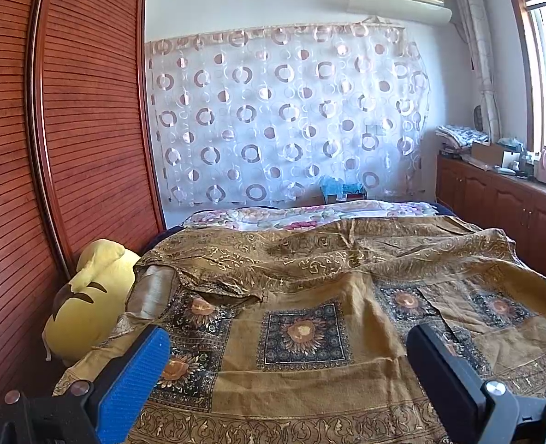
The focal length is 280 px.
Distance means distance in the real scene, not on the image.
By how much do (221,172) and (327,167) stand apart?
838 millimetres

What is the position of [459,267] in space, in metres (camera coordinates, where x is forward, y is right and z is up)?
(0.390, 0.303, -0.067)

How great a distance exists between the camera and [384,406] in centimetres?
19.7

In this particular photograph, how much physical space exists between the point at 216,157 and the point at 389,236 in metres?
1.884

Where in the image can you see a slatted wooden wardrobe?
[41, 146]

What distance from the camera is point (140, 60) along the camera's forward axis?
3.736 feet

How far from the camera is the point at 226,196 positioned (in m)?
2.295

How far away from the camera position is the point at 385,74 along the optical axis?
192.4cm

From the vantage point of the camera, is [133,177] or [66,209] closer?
[66,209]

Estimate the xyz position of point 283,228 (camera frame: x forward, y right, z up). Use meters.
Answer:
(1.349, 0.049, -0.031)

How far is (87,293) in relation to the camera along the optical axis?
54.7 centimetres

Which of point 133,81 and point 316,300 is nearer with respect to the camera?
point 316,300

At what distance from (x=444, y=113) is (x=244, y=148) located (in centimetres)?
171.2

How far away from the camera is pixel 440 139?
2.062 meters

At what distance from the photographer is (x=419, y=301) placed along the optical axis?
1.094ft

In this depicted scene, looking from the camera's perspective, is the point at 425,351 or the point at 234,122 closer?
the point at 425,351

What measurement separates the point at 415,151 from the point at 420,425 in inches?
90.90

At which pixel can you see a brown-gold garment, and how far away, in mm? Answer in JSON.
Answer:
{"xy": [304, 271], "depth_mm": 411}

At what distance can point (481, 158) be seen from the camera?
5.208 feet

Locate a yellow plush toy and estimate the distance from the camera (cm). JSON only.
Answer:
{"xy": [87, 299], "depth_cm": 53.0}
